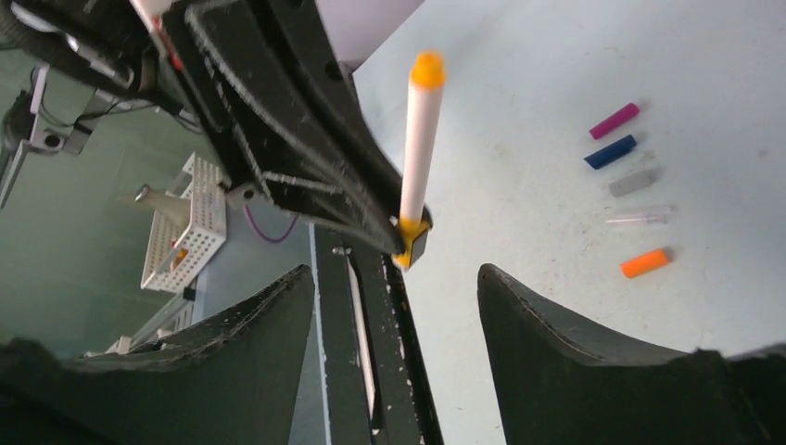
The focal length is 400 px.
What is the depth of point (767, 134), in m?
0.28
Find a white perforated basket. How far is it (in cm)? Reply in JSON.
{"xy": [203, 236], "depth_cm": 81.6}
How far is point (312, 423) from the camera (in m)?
0.46
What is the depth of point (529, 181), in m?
0.40
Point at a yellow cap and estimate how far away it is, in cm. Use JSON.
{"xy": [426, 74], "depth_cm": 10.3}
